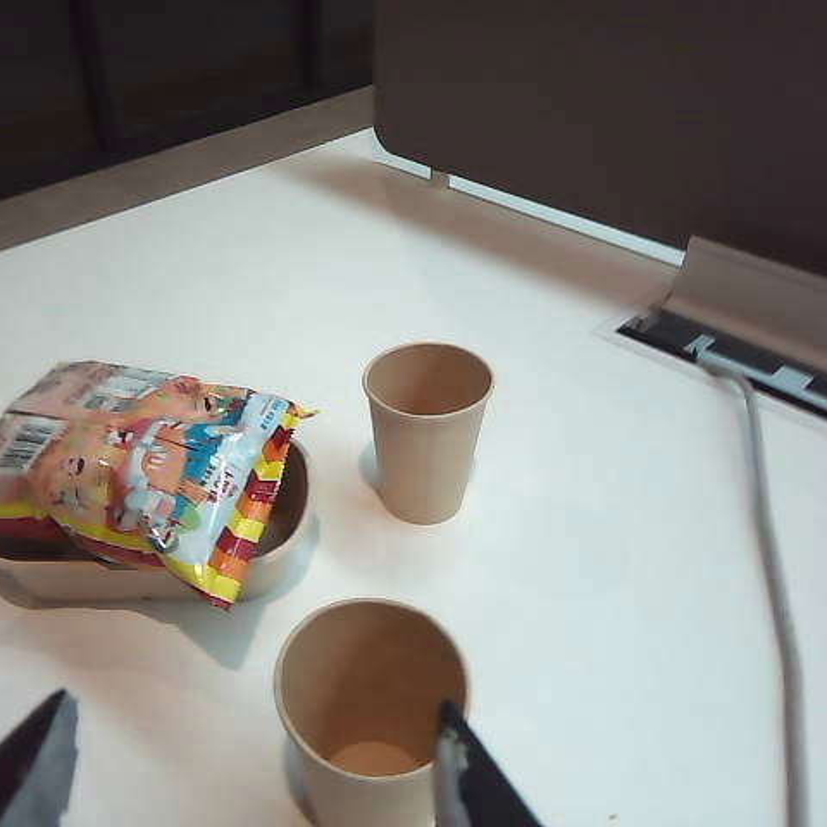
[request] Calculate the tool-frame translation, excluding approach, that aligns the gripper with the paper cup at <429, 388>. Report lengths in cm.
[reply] 6.5 to the right; 15.7 down
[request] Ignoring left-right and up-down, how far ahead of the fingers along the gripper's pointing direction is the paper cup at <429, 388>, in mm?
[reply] 355
